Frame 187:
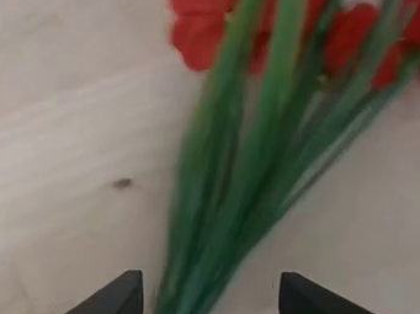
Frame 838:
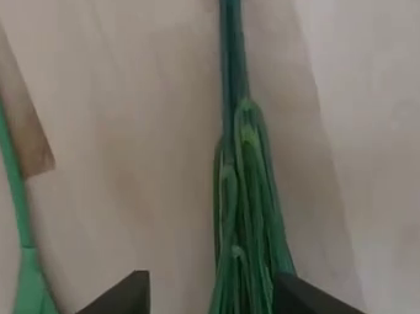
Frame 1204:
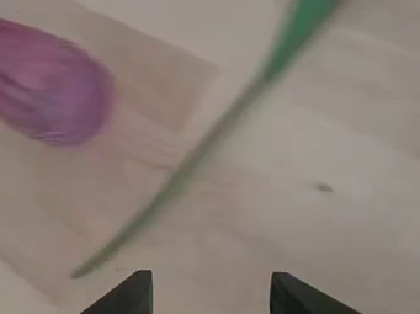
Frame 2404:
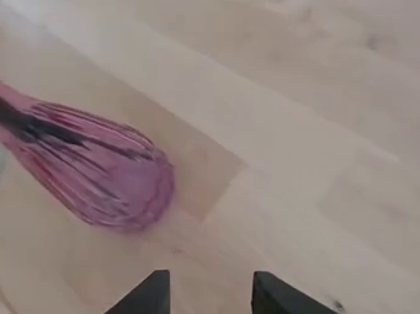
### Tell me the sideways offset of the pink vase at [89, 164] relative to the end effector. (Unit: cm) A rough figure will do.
6 left

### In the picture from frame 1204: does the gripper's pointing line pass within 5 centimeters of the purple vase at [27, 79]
No.

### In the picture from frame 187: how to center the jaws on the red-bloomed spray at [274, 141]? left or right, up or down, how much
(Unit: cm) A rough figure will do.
2 right, 3 up

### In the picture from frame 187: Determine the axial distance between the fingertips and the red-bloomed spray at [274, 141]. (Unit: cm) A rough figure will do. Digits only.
3

